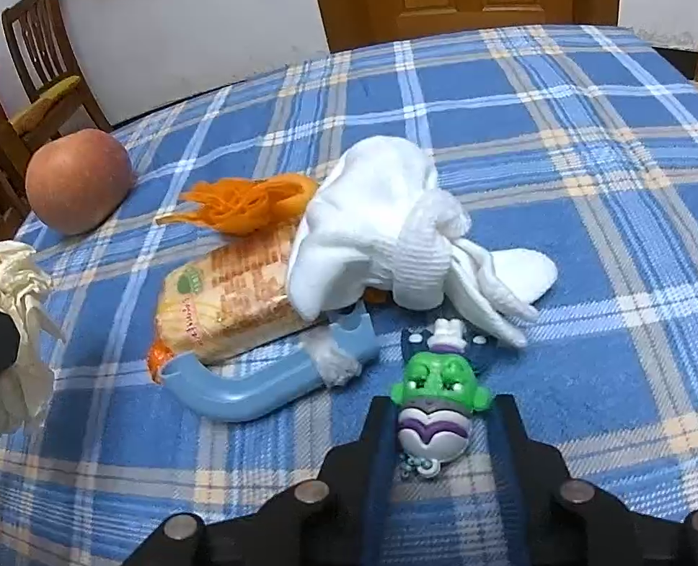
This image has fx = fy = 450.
1. I need to know: is the blue curved tube at (266, 387) over 6.7cm from the camera?
Options: Yes | No
Yes
2. Okay, how far behind the white sock at (395, 236) does the biscuit packet at (237, 301) sit?
Options: 7cm | 3cm | 14cm
3cm
3. How do the spot at pixel (469, 85) and the orange scrap at (243, 199) compare, which is closer to the camera?
Options: the spot at pixel (469, 85) | the orange scrap at (243, 199)
the orange scrap at (243, 199)
4. Check which of the small green-faced toy at (438, 410) and the apple at (77, 189) is farther from the camera.
Options: the small green-faced toy | the apple
the apple
5. camera to the spot at pixel (633, 104) distance pls
Options: 5cm | 20cm | 13cm | 8cm
20cm
6. At what distance from the camera does the spot at pixel (264, 117) appear?
Options: 29cm | 57cm
29cm
7. Estimate how far from the lens the spot at pixel (141, 270) is.
Options: 45cm | 22cm | 15cm | 31cm
22cm
